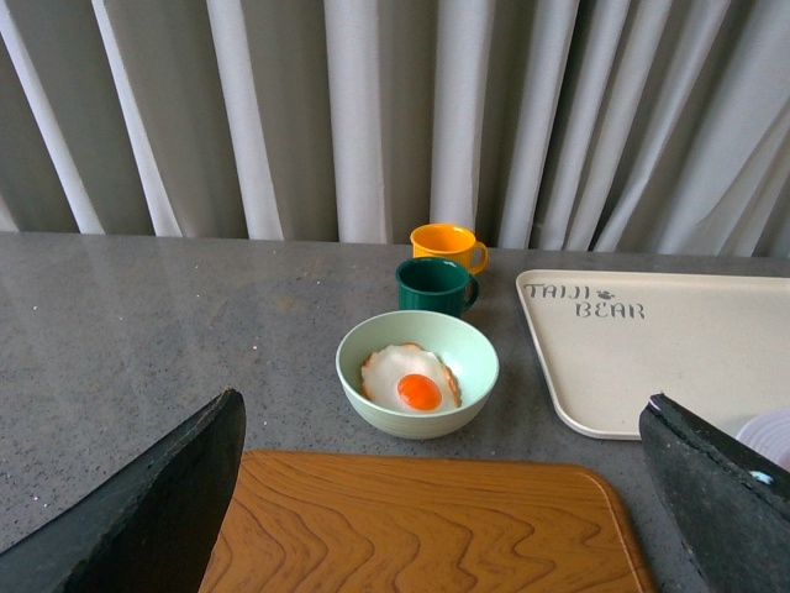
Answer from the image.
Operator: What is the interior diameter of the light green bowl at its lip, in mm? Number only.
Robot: 124
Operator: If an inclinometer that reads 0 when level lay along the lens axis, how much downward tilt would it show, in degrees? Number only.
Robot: 31
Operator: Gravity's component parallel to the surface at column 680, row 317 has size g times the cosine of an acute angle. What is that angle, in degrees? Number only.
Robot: 90
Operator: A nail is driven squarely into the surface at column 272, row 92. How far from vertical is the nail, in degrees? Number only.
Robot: 88
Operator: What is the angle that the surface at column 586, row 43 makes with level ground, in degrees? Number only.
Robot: 85
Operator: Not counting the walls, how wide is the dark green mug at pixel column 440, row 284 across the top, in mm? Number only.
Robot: 67
